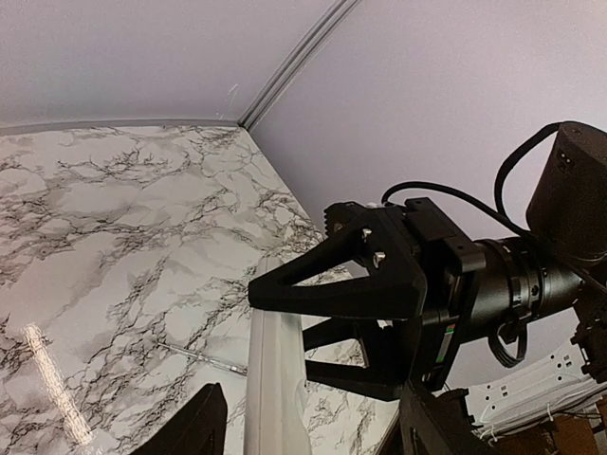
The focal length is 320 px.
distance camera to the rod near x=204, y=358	36.3 centimetres
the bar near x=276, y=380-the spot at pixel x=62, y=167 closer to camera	The bar near x=276, y=380
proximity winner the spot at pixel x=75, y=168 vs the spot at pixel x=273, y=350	The spot at pixel x=273, y=350
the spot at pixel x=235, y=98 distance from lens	69.1 centimetres
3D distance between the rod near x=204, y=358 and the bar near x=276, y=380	29.6 centimetres
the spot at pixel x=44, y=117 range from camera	37.1 centimetres
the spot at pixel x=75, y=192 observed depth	36.1 centimetres
